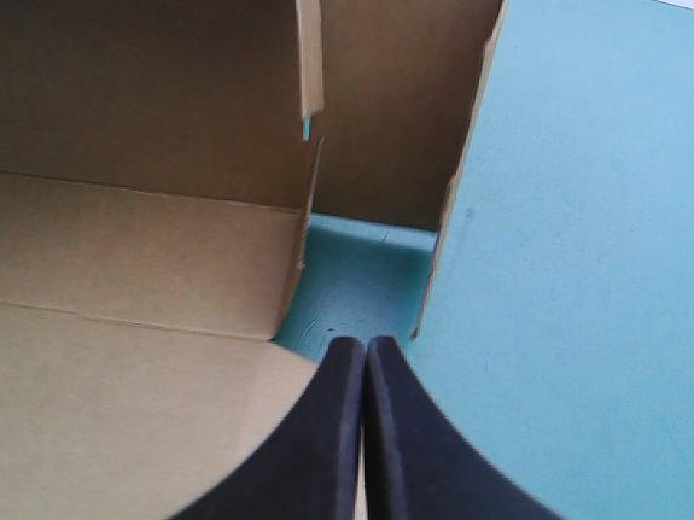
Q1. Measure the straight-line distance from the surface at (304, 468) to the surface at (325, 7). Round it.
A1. approx. 10 inches

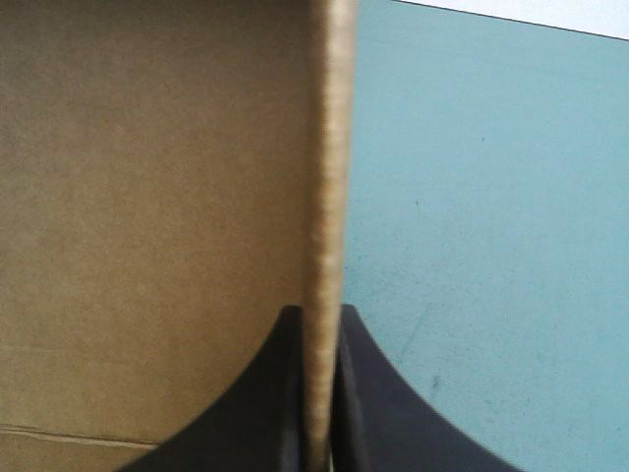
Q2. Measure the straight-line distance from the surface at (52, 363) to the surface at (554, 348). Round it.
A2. approx. 14 inches

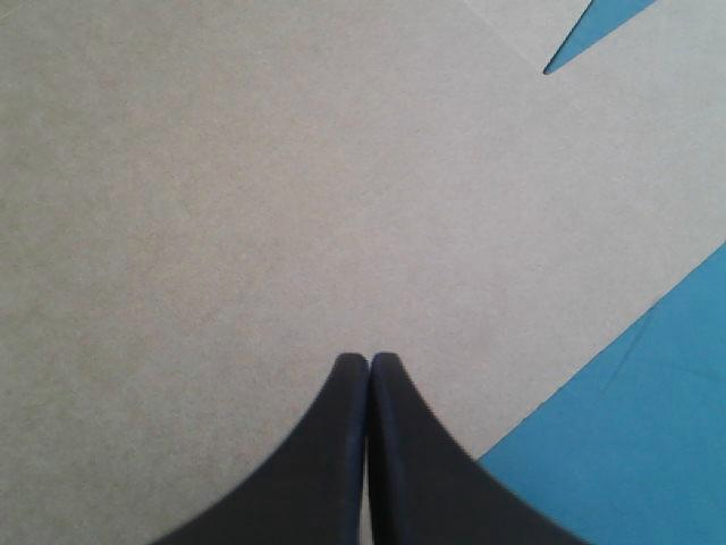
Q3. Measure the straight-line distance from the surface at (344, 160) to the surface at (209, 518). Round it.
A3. approx. 7 inches

